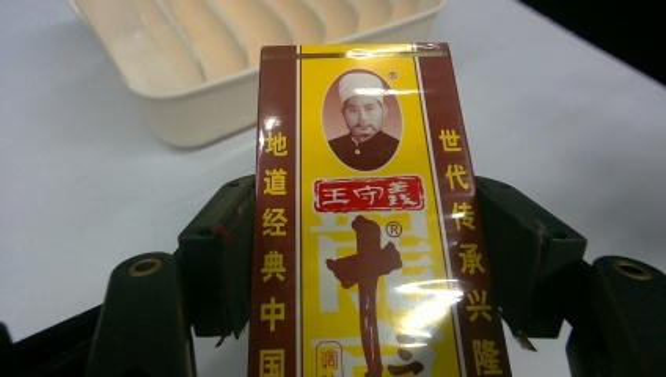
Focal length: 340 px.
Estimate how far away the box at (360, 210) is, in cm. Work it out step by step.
Actual span ≈ 5.2 cm
Edge pixels: (256, 210), (478, 210)
Span in pixels = 478 − 256 = 222 px
Depth = focal length × actual span ÷ span in pixels = 340 × 5.2 ÷ 222 = 8.0 cm
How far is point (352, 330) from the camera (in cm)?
7.1
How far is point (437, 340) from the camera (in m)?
0.071
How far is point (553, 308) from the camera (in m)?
0.065
